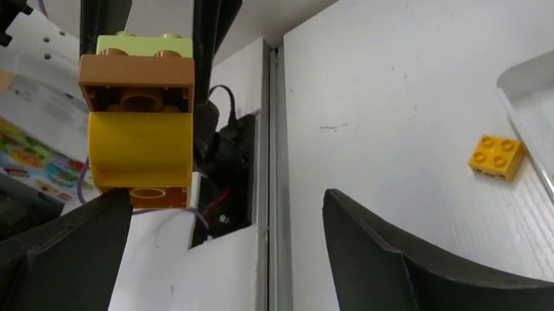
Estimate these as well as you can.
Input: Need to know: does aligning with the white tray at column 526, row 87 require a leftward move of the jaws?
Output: no
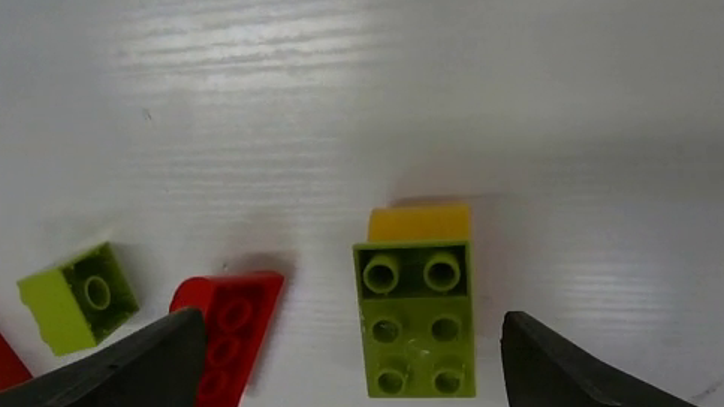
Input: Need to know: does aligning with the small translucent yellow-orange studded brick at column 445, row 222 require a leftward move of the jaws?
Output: no
